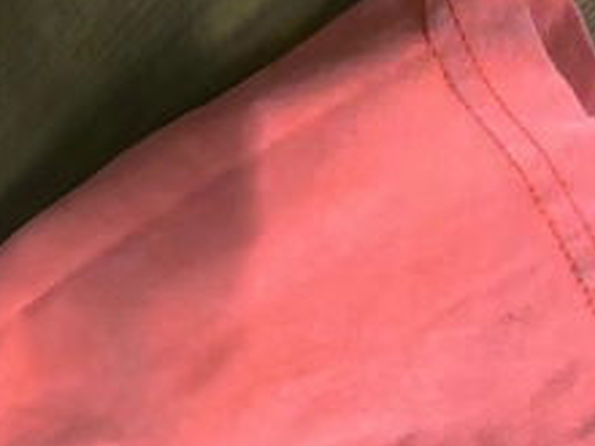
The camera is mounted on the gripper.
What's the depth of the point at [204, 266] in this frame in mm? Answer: approx. 215mm
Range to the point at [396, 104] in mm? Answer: approx. 183mm
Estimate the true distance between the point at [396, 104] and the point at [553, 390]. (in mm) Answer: approx. 76mm
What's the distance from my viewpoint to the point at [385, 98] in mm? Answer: approx. 183mm
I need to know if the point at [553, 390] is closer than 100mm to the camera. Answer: no
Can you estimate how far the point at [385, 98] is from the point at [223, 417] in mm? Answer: approx. 100mm
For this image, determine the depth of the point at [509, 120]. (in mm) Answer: approx. 179mm
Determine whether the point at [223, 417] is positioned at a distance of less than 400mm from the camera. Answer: yes
